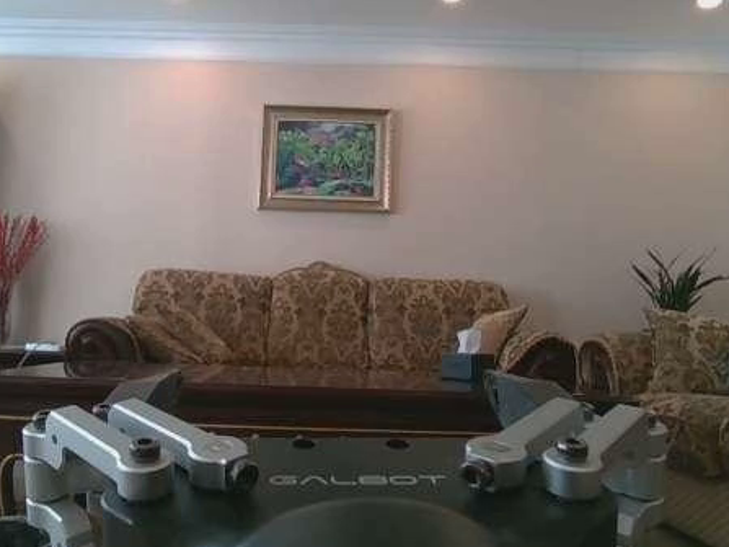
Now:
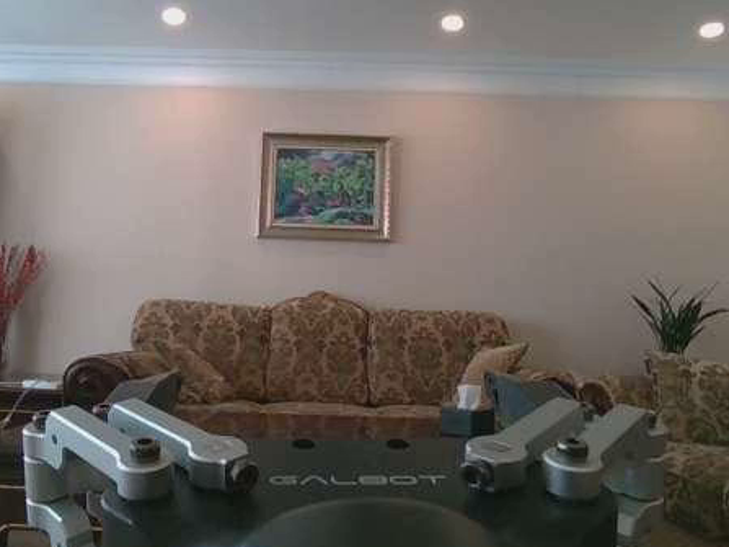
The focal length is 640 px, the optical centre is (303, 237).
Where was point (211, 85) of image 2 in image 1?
[212, 59]
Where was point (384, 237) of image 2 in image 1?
[384, 208]
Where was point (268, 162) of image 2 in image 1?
[269, 134]
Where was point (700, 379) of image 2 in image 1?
[698, 333]
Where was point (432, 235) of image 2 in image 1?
[432, 207]
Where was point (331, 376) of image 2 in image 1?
[332, 343]
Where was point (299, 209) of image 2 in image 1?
[299, 181]
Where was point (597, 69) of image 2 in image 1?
[596, 42]
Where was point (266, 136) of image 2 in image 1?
[267, 109]
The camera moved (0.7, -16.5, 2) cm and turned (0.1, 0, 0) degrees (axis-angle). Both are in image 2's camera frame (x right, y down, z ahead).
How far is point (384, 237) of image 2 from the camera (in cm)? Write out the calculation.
Match in image 1: (384, 208)
Lens distortion: small
Corrected for the turn = (384, 208) rotated by (-0.1, 0, 0) degrees = (384, 209)
Shift in y = 209 - 237 = -28 px
Pixels from centre = 209 - 237 = -28 px
Depth = (focal length * move down - pixels from centre * move ahead) / shift = (640 * (-16.5) - (-28) * 2) / (-28) = (-10560 - (-56)) / (-28) = -10504 / (-28) = 375.1 cm
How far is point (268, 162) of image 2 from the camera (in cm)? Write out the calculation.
Match in image 1: (269, 134)
Lens distortion: small
Corrected for the turn = (269, 134) rotated by (-0.1, 0, 0) degrees = (269, 135)
Shift in y = 135 - 162 = -27 px
Pixels from centre = 135 - 237 = -102 px
Depth = (focal length * move down - pixels from centre * move ahead) / shift = (640 * (-16.5) - (-102) * 2) / (-27) = (-10560 - (-204)) / (-27) = -10356 / (-27) = 383.6 cm
